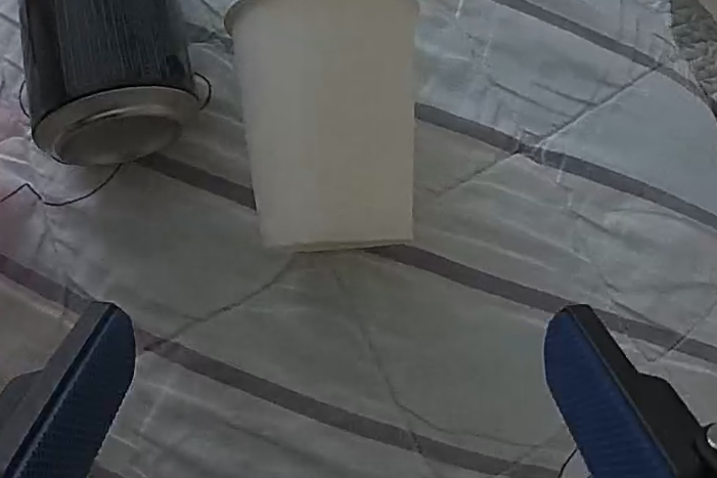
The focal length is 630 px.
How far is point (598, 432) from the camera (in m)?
0.09
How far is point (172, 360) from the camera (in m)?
0.23
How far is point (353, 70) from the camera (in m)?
0.21
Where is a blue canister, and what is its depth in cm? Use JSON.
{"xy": [98, 23], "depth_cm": 20.8}
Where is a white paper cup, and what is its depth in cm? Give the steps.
Position in the image: (328, 115)
Opposite edges: (241, 112), (414, 112)
Size in the image = 414 - 241 = 173 px
Actual size ≈ 6.0 cm
Depth = focal length * actual size / size in the image = 630 * 6.0 / 173 = 21.8 cm
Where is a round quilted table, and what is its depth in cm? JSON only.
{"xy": [247, 473], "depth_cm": 21.5}
